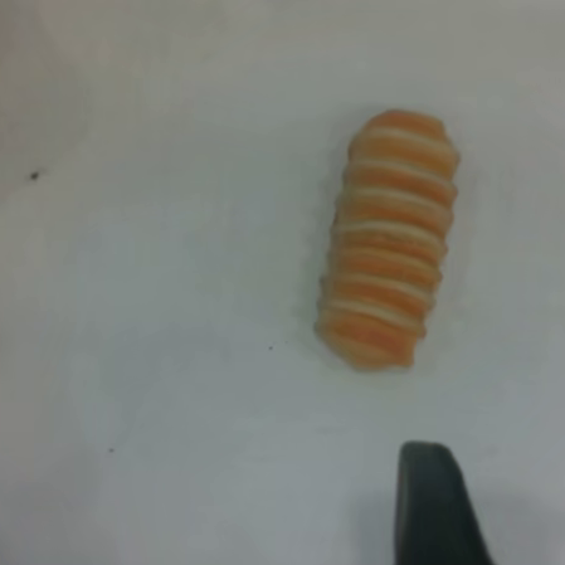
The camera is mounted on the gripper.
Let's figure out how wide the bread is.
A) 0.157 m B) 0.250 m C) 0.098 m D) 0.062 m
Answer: D) 0.062 m
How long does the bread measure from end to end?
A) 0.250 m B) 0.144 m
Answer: B) 0.144 m
